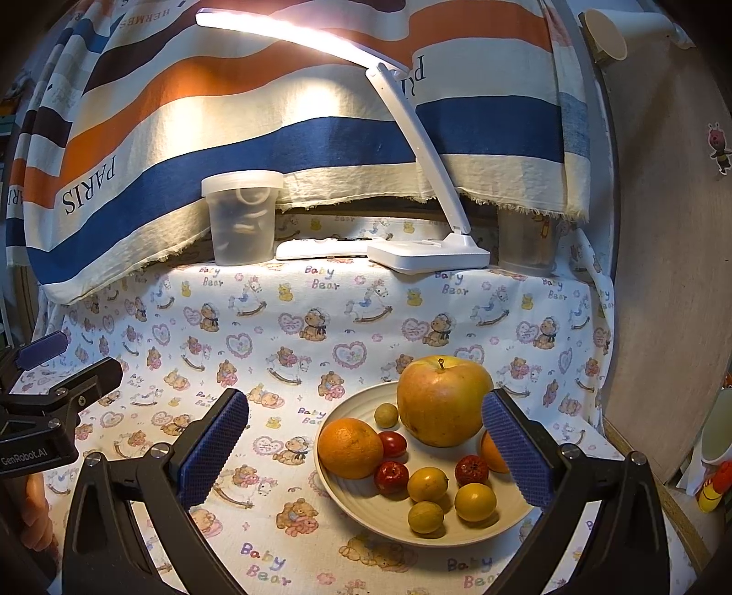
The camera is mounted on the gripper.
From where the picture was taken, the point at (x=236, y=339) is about 31cm away.
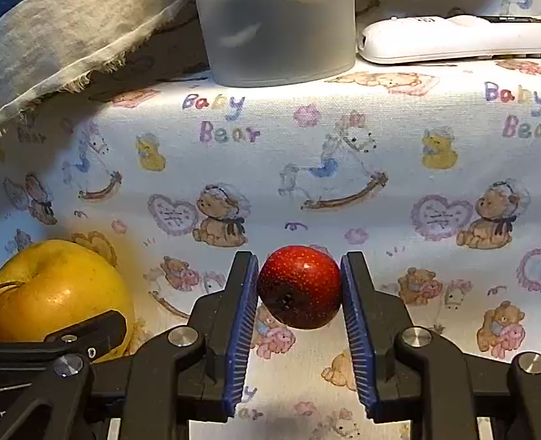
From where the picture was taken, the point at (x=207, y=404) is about 7cm away.
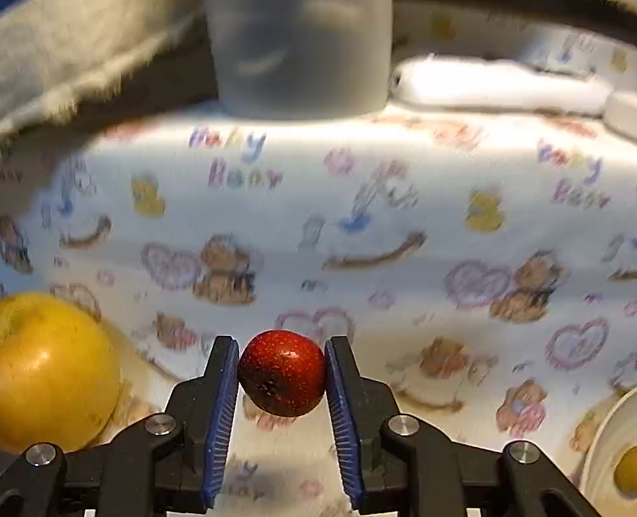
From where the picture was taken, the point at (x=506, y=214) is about 14cm away.
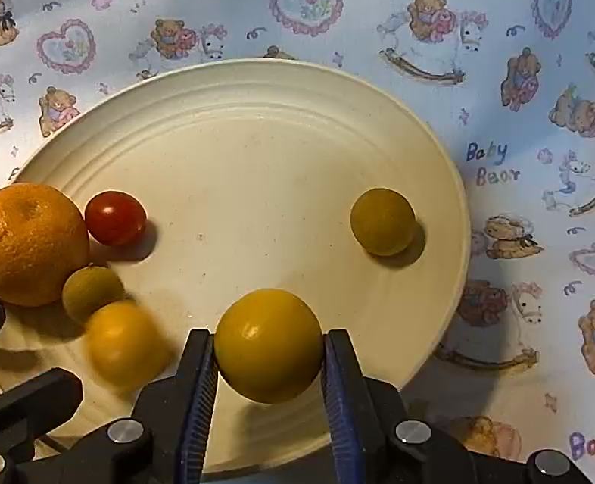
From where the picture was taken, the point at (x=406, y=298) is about 15cm away.
